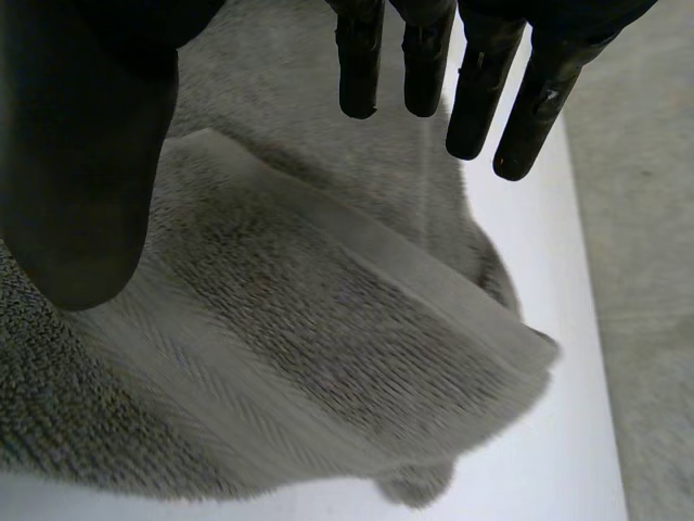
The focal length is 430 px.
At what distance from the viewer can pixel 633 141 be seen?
0.661 m

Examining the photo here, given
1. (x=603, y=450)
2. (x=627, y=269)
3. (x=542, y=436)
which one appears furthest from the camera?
(x=627, y=269)

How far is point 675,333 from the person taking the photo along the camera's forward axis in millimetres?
552

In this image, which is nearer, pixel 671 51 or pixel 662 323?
pixel 662 323

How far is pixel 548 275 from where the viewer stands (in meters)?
0.528

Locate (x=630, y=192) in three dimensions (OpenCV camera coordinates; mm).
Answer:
(436, -98, 643)

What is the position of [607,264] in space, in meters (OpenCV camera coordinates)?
(0.397, 0.011, 0.636)

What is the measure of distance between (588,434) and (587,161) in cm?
43.6

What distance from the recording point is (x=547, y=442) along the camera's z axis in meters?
0.432

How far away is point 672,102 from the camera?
0.638m

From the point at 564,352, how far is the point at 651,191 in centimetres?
30.1

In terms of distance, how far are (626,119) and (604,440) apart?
19.29 inches

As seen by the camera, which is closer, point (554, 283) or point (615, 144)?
point (554, 283)

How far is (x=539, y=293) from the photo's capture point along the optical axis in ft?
1.625

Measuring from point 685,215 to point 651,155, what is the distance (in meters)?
0.109

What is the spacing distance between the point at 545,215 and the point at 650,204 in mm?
183

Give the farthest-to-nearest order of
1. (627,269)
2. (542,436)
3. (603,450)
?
(627,269) > (603,450) > (542,436)

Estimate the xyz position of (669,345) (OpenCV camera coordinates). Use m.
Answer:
(0.427, 0.116, 0.553)

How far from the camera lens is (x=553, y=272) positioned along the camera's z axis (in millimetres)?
545

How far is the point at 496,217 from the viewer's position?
1.490ft

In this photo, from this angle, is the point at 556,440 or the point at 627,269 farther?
the point at 627,269

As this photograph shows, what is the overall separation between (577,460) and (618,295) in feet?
0.856

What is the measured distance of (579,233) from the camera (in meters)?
0.667
